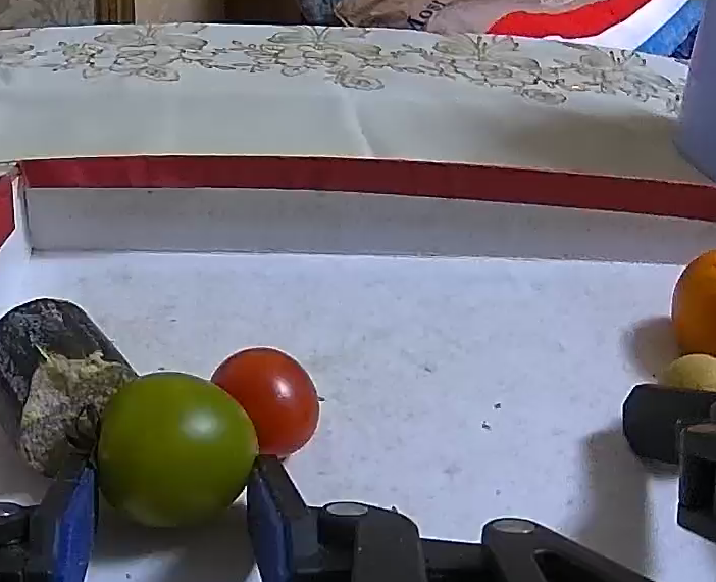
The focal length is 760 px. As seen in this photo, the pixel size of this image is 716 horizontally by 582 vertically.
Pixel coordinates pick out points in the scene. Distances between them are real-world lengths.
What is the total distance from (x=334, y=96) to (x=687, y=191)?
0.206 m

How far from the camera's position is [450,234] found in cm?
26.5

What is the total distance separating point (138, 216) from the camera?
0.239 m

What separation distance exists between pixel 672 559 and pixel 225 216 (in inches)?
6.67

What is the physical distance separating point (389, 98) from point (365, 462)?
0.275 metres

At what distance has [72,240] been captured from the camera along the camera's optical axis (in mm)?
237

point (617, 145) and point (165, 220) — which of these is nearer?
point (165, 220)

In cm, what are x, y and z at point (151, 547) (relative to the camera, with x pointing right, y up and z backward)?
(-4.2, -5.5, -15.3)

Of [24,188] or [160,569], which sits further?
[24,188]

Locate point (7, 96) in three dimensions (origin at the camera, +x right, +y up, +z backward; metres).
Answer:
(-0.179, 0.103, -0.359)

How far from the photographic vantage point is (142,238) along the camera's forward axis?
9.58 inches

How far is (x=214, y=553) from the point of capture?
0.156 m

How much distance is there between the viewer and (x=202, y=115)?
1.213 ft

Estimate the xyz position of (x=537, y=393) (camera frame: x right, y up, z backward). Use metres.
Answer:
(0.053, -0.029, -0.216)

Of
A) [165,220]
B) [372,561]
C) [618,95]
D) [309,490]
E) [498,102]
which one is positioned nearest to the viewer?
[372,561]

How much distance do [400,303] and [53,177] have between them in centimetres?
11.8

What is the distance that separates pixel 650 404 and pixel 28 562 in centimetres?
15.9

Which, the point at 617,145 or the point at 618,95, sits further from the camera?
the point at 618,95

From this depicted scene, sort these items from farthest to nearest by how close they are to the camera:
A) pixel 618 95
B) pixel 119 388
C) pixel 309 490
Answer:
pixel 618 95 > pixel 309 490 > pixel 119 388

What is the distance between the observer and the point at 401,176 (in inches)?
10.04

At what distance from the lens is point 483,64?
0.502 meters

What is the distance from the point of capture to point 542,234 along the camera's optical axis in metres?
0.272
